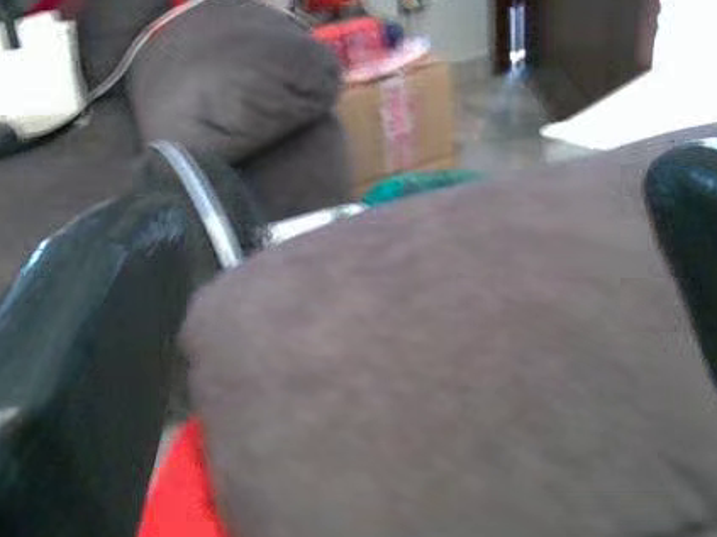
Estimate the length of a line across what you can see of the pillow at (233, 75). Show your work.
Real size ≈ 26.0 cm
Opposite edges: (138, 124), (308, 37)
Size in the image = √((308 - 138)² + (124 - 37)²) = 191 px
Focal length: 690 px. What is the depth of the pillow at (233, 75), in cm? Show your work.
Distance = focal length × real size / size in the image = 690 × 26.0 / 191 = 93.9 cm
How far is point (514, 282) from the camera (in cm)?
42.9
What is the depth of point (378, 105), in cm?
118.4
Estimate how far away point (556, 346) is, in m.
0.405
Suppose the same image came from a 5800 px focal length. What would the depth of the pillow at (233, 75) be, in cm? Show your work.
Distance = focal length × real size / size in the image = 5800 × 26.0 / 191 = 789.5 cm
